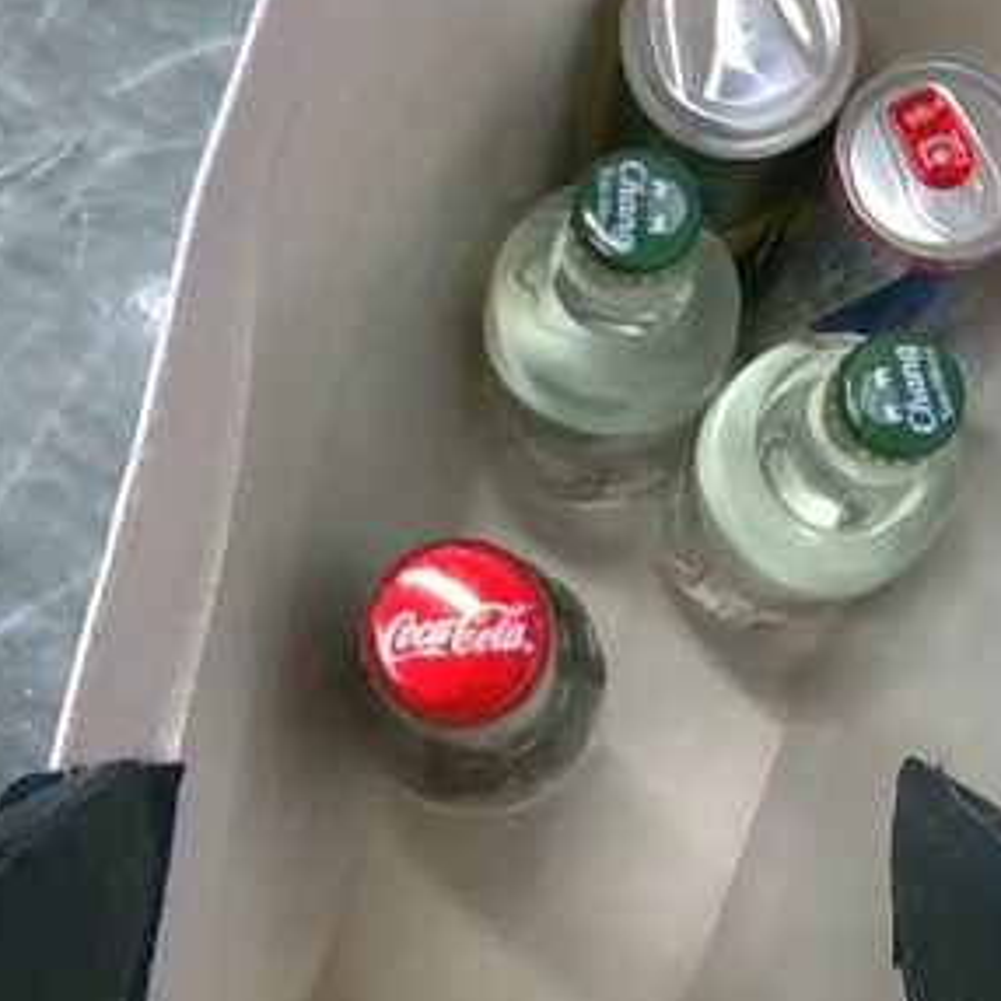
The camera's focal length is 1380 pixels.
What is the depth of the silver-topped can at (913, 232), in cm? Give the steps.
Actual size ≈ 4.1 cm
Opposite edges: (824, 184), (978, 268)
Size in pixels = √((978 - 824)² + (268 - 184)²) = 175 px
Distance from the camera = focal length × actual size / size in pixels = 1380 × 4.1 / 175 = 32.3 cm
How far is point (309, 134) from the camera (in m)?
0.219
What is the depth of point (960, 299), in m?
0.361
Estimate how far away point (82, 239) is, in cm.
45.0
